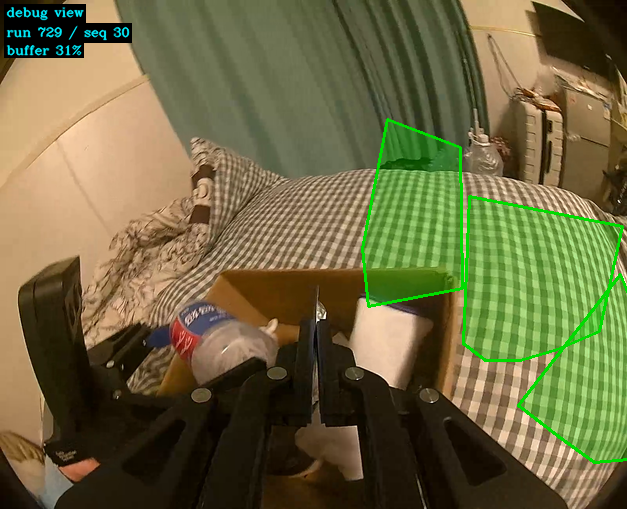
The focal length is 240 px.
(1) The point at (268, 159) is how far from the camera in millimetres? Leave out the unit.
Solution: 948
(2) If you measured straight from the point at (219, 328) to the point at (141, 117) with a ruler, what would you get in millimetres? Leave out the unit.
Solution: 711
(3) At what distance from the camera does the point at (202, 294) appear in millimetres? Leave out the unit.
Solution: 359
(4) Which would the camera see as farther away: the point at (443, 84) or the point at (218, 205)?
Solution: point at (443, 84)
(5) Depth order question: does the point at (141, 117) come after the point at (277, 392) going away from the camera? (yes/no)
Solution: yes
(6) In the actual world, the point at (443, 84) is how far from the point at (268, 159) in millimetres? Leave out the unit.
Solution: 1487
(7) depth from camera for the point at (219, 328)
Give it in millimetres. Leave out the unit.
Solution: 149
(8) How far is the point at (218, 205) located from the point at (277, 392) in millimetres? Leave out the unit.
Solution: 466
